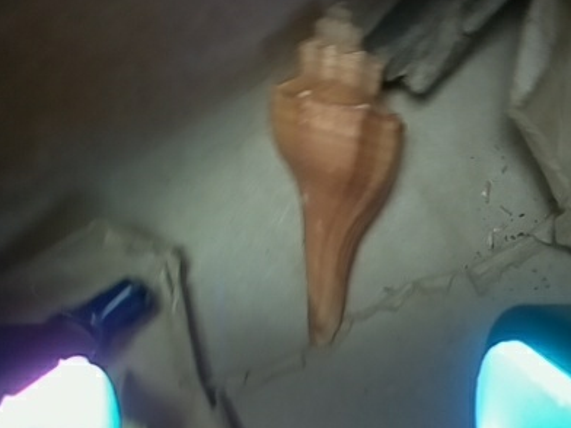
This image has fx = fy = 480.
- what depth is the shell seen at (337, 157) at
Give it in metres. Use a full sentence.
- The distance between the lens and the shell seen at (337, 157) is 0.108 metres.
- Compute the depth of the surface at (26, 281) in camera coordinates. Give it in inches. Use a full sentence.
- From where the picture was taken, the surface at (26, 281) is about 5.2 inches away.
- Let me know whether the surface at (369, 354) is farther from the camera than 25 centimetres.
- no
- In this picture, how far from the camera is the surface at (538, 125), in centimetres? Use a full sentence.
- The camera is separated from the surface at (538, 125) by 11.4 centimetres.
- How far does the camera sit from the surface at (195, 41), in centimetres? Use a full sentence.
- In camera coordinates, the surface at (195, 41) has a depth of 11.8 centimetres.
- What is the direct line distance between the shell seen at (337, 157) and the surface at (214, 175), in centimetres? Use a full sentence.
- The 3D distance between the shell seen at (337, 157) and the surface at (214, 175) comes to 3.7 centimetres.
